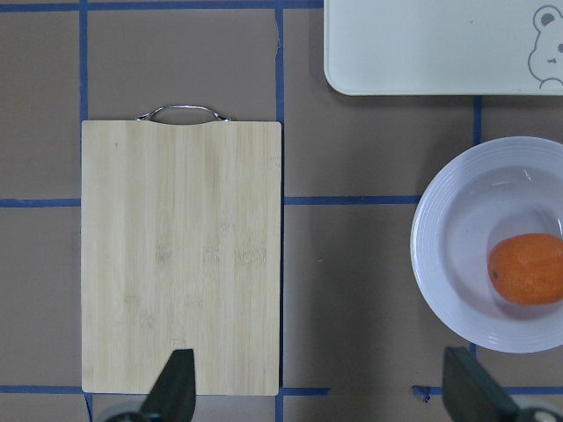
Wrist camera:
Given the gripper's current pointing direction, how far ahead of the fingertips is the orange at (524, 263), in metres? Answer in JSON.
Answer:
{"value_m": 0.29}
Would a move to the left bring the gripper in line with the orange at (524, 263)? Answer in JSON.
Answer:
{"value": false}
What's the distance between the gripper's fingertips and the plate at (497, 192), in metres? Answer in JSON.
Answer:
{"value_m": 0.40}
